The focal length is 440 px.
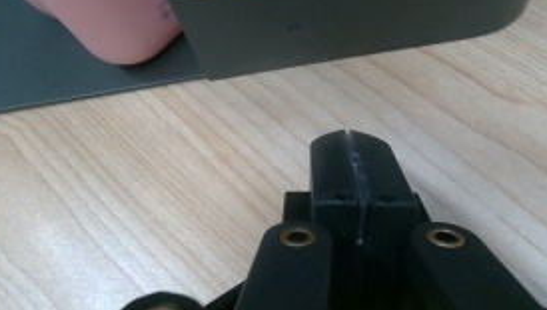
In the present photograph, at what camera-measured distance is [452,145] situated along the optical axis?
0.426ft

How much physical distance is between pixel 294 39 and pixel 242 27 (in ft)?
0.056

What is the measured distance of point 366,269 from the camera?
0.079m

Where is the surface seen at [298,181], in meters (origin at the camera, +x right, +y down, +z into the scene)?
(0.008, 0.008, 0.133)

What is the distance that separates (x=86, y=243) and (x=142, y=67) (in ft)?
0.208

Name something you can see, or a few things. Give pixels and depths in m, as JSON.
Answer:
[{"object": "grey tray", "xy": [360, 9], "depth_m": 0.124}]

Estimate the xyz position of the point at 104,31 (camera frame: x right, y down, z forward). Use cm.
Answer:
(-5.0, -3.7, 13.3)

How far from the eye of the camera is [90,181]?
145 mm

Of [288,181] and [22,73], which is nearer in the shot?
[288,181]

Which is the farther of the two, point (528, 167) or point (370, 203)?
point (528, 167)

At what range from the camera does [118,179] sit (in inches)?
5.65

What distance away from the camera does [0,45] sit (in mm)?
175

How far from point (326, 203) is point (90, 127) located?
0.107 m

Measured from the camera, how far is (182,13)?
122mm

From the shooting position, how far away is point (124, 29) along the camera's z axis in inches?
5.26

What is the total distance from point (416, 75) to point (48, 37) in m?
0.139

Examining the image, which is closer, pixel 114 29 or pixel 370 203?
pixel 370 203

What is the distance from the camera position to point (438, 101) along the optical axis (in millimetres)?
136
